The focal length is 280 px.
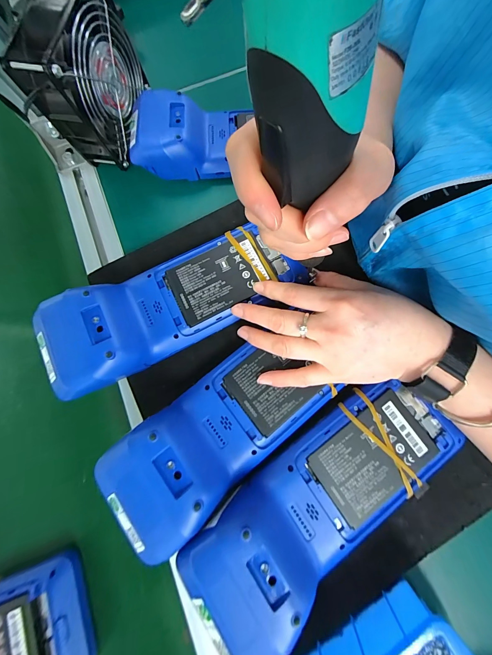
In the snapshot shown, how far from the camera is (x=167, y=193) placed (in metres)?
0.306

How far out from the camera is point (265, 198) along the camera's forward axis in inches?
4.40

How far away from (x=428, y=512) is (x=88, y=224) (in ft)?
1.464

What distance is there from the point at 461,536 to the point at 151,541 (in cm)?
23.4

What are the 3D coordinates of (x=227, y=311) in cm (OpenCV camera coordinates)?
(-1.5, -1.9, 25.5)

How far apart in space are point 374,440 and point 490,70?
0.251m

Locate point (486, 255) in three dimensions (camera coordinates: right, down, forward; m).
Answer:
(0.115, -0.036, 0.121)

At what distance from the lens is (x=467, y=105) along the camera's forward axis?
0.455ft

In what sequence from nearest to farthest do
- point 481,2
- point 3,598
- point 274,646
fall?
point 481,2 → point 274,646 → point 3,598

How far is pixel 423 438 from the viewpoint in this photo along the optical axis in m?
0.230

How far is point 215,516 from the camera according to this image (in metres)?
0.220

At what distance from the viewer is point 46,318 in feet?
0.771

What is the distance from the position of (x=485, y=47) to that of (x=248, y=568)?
0.335 metres

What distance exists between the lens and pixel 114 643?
0.277 metres

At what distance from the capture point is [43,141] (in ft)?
0.983

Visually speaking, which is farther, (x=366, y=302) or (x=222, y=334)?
(x=222, y=334)

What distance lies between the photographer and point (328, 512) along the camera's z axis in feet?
0.749

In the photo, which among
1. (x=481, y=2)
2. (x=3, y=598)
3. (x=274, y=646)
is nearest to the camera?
(x=481, y=2)

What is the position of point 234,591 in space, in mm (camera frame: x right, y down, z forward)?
(-5, 157, 201)

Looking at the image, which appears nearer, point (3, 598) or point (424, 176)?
point (424, 176)

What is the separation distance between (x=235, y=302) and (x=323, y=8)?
20.4 cm

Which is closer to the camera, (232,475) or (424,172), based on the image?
(424,172)

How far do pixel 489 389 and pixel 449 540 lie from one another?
13.3 cm
